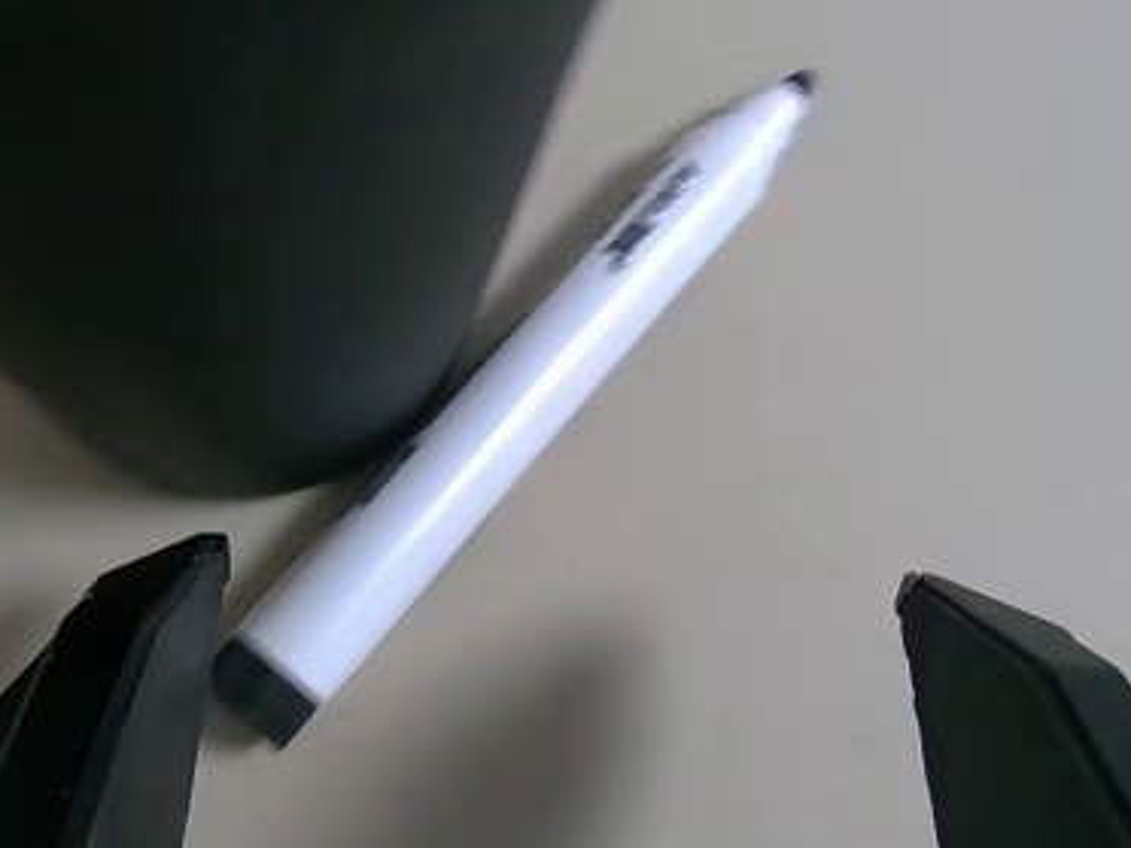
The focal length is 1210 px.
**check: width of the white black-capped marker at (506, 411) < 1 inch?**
Yep

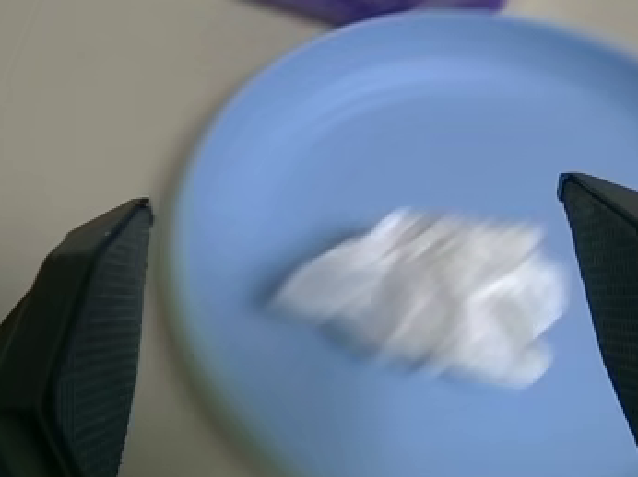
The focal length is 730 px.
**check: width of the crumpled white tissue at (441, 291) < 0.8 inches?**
Nope

